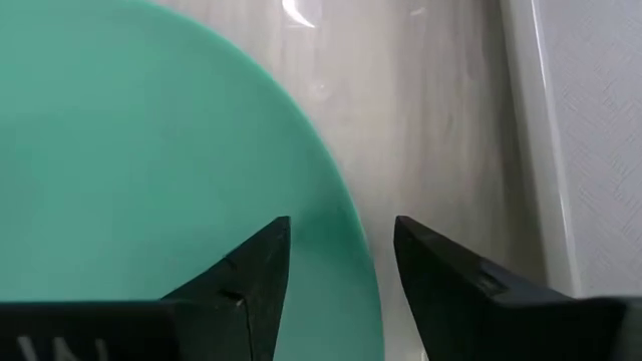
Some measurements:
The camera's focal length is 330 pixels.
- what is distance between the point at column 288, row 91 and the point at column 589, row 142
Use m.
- 0.109 m
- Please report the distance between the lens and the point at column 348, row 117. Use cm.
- 12.1 cm
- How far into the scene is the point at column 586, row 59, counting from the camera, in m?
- 0.117 m
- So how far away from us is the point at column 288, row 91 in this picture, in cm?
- 12.5 cm
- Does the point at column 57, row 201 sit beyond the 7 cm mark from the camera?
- yes
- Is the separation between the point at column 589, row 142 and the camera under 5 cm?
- no
